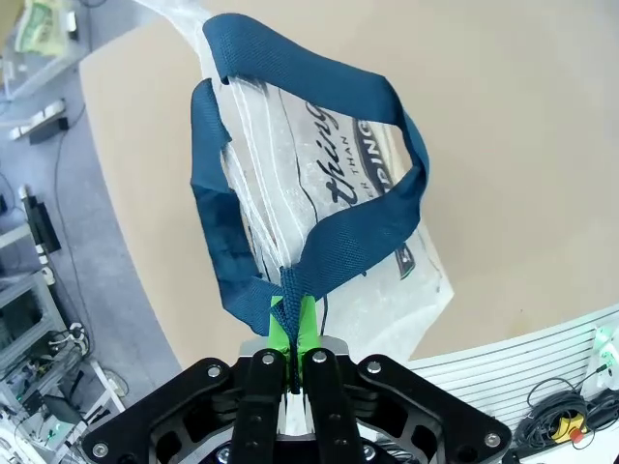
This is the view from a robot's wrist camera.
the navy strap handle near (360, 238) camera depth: 17.5 centimetres
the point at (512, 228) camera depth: 43.0 centimetres
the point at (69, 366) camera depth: 178.9 centimetres
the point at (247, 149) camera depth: 13.7 centimetres
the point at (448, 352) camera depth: 50.2 centimetres
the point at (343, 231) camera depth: 16.7 centimetres
